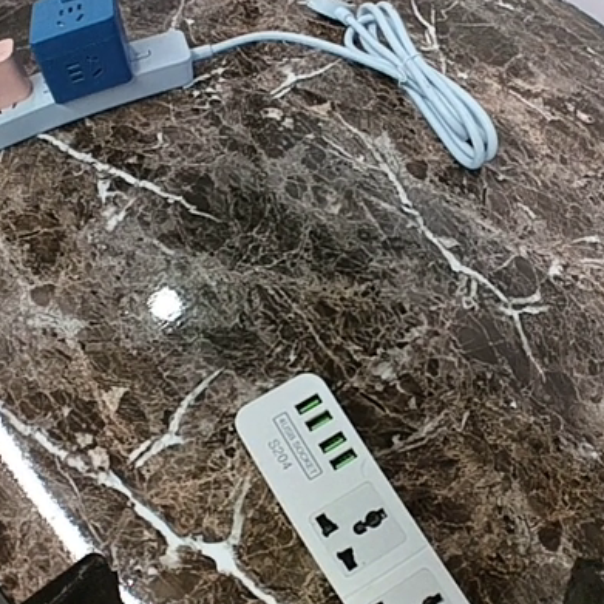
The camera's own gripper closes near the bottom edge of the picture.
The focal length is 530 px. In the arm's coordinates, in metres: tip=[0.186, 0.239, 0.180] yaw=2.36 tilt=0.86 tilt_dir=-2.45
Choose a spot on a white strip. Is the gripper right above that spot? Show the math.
White strip: pixel (357, 522)
Where the gripper would land: (312, 563)
Gap right in the image ≈ 0.021 m
Gap up in the image ≈ 0.019 m
Image right, in the arm's axes = (cos(yaw), sin(yaw)) = (cos(2.36), sin(2.36)) = (-0.710, 0.704)
Image up, in the arm's axes = (-sin(yaw), cos(yaw)) = (-0.704, -0.710)
Move = gap right * image right + gap up * image up = 0.021 * (-0.710, 0.704) + 0.019 * (-0.704, -0.710) = (-0.028, 0.001) m
New position = tip + move = (0.186, 0.239) + (-0.028, 0.001) = (0.158, 0.240) m
Length of the move = sqrt((-0.028)^2 + 0.001^2) = 0.028 m
Lined up (within 0.02 m)? 0.028 >= 0.02, so no
